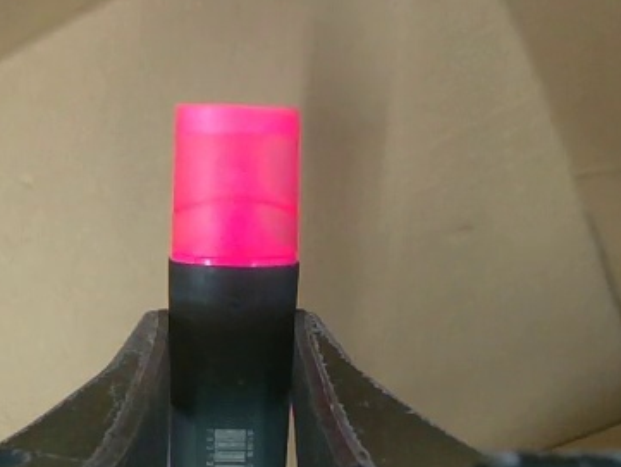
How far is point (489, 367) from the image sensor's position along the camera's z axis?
0.663ft

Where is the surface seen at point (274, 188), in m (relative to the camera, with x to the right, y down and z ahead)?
(-0.007, -0.009, 0.133)

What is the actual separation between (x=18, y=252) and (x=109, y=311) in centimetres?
3.5

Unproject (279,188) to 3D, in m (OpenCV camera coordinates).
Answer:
(-0.006, -0.009, 0.134)

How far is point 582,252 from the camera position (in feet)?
0.652

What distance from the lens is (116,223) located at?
20.3 cm

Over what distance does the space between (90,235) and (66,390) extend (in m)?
0.051

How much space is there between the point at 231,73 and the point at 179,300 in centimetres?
8.9

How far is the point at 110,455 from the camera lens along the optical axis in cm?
7.5

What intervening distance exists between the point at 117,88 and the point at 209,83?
0.028m

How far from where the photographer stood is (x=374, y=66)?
0.197 metres

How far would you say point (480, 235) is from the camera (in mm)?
199

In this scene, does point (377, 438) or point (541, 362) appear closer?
point (377, 438)

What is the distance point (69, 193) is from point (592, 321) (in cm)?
15.9

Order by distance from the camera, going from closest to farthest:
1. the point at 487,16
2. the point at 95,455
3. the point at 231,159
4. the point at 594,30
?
the point at 95,455 < the point at 231,159 < the point at 594,30 < the point at 487,16

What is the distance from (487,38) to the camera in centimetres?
19.6

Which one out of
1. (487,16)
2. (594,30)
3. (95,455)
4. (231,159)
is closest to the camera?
(95,455)

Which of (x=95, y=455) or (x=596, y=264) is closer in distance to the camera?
(x=95, y=455)

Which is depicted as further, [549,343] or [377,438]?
[549,343]

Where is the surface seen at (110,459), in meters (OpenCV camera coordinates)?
(-0.023, 0.025, 0.074)

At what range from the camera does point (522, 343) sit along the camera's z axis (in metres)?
0.201

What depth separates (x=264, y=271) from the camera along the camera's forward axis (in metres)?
0.133
